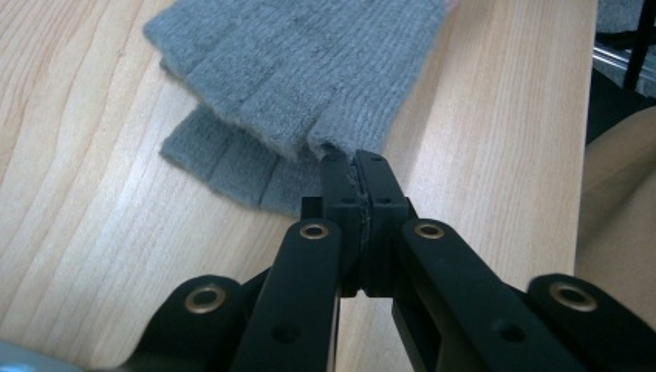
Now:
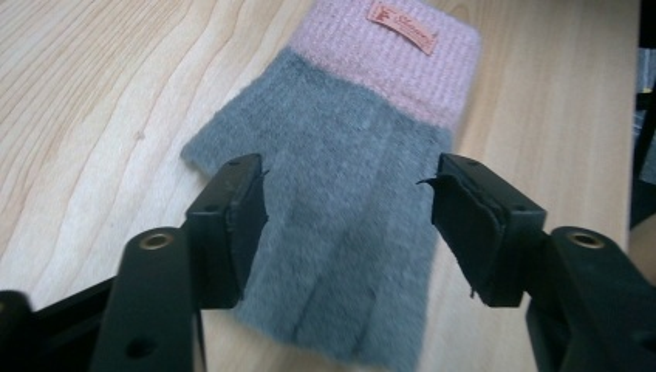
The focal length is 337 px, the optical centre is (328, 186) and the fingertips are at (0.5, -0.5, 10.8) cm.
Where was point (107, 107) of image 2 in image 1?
[88, 30]
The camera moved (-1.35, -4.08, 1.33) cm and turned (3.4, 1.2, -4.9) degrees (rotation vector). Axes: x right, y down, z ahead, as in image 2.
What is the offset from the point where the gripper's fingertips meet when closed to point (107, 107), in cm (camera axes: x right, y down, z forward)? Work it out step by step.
Match in image 1: (88, 30)
Lens distortion: small
Without the rotation = (88, 30) rotated by (-3.4, -1.2, 4.9) degrees = (97, 32)
Parallax in y = 32 − 107 = -75 px
Pixels from centre = 32 − 186 = -154 px
Depth = (focal length × move down − pixels from centre × move ahead) ÷ parallax = (337 × (-4.08) − (-154) × 1.33) ÷ (-75) = (-1374.96 − (-204.82)) ÷ (-75) = -1170.14 ÷ (-75) = 15.6 cm
Right of the camera = (x − centre x) × depth ÷ focal length = (107 − 328) × 15.6 ÷ 337 = -10.2 cm
Down from the camera = (y − centre y) × depth ÷ focal length = (107 − 186) × 15.6 ÷ 337 = -3.7 cm
Offset = (right, down, depth) − fingertips = (-10.2, -3.7, 15.6) − (0.5, -0.5, 10.8) = (-10.7, -3.2, 4.8) cm
Would closing now pinch that exact spot? no
